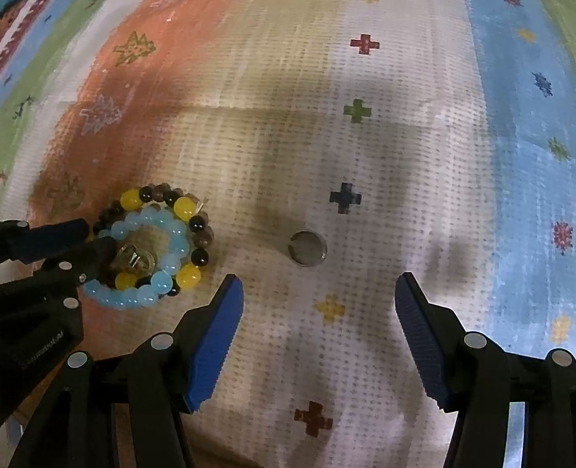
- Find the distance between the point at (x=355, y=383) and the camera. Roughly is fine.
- 137 millimeters.
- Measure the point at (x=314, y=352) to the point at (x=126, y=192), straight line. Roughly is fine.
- 144 millimeters.
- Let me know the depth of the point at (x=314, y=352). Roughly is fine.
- 144 millimeters.
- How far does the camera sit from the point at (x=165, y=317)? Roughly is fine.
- 158 millimeters.
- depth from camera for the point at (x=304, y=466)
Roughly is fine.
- 129 millimeters.
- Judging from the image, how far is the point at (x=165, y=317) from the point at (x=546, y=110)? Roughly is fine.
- 283 millimeters.
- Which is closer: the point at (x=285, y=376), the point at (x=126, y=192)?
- The point at (x=285, y=376).
